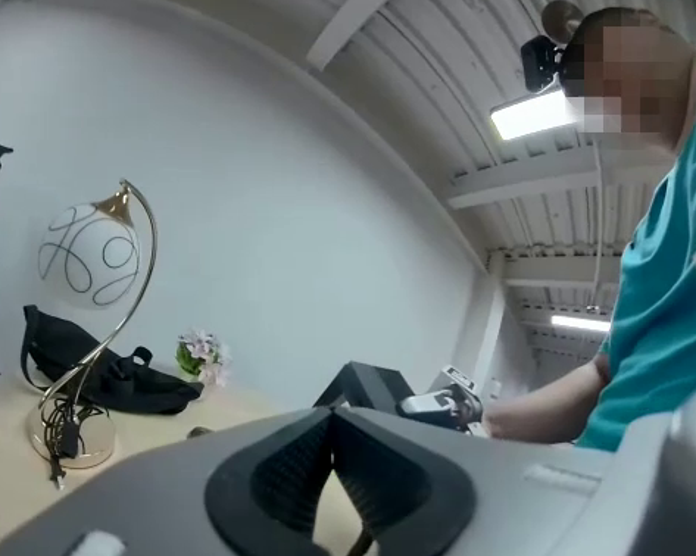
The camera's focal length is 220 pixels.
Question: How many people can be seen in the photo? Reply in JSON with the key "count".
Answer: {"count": 1}

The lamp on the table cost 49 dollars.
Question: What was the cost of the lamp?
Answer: The lamp cost 49 dollars.

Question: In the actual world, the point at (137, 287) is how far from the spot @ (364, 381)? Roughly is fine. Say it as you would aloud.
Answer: One hundred seventeen centimetres

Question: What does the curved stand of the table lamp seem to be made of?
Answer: Shiny gold-coloured metal

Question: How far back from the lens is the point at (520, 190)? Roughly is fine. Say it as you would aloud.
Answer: One hundred fifty-eight centimetres

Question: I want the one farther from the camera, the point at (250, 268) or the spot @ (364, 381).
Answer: The point at (250, 268)

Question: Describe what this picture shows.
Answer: Seen from a gripper camera, a person in a teal shirt stands beside a table that holds a curved lamp with a round shade, a black bag and some pink flowers, under a white metal ceiling.

